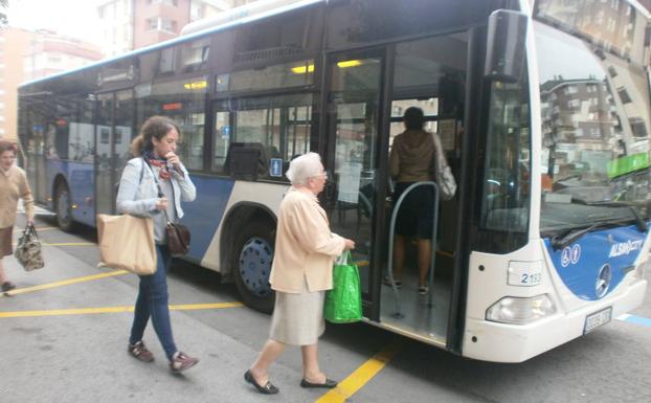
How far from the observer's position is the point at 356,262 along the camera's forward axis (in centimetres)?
432

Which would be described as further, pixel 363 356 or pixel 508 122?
pixel 363 356

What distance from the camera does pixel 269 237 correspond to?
16.2 ft

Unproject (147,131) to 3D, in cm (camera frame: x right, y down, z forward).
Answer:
(-122, -48, 356)

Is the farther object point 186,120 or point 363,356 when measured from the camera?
point 186,120

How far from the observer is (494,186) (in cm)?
328

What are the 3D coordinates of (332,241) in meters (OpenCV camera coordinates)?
(0.04, 0.24, 3.15)

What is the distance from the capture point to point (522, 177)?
322 cm

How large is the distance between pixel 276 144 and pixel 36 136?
7.59 meters

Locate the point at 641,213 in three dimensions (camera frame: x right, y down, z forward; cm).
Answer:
(265, 10, 436)

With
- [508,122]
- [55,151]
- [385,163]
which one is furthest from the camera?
[55,151]

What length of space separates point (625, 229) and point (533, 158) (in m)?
1.49

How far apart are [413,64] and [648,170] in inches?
88.1

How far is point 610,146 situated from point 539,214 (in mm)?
1223

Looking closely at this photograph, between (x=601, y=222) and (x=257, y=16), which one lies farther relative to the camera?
(x=257, y=16)

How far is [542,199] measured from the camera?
3.31 meters

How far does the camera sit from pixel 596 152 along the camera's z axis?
384 cm

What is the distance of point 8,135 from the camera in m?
61.9

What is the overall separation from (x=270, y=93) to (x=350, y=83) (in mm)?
986

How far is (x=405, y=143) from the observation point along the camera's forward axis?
15.9 feet

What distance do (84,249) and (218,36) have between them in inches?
172

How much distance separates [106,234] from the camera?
3404mm

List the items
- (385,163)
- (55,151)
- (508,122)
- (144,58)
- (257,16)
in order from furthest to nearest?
(55,151) > (144,58) > (257,16) > (385,163) > (508,122)
